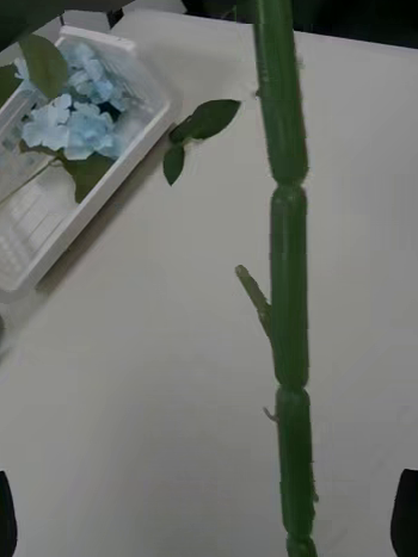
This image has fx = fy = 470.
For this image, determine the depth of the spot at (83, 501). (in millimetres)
447 mm
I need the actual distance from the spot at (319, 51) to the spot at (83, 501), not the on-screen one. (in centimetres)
55.4 cm
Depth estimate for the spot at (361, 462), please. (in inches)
13.2 in
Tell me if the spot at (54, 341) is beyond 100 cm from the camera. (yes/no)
no
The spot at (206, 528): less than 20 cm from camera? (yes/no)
no
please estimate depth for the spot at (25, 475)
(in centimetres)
50.1 cm
